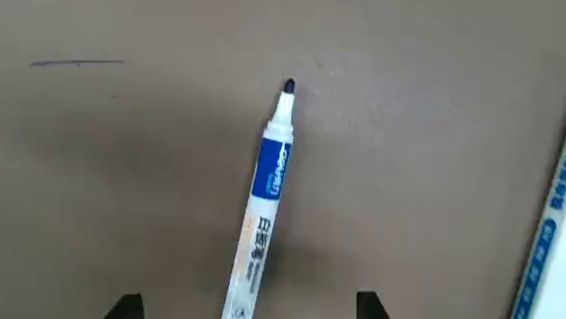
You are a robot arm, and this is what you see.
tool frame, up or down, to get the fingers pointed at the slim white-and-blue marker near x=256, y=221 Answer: up
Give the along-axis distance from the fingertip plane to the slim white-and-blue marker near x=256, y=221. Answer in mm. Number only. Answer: 32
